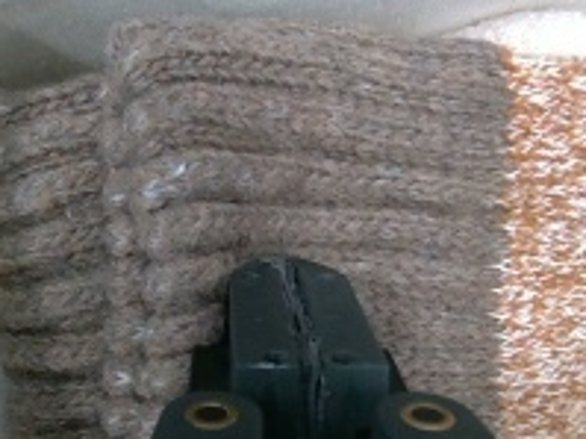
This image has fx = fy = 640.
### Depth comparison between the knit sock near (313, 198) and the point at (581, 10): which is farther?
point at (581, 10)

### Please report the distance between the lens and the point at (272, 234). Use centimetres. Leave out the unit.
10.8

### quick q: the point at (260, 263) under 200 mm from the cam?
Yes

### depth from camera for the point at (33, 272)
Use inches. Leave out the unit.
3.8

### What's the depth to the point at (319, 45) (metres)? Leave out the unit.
0.125

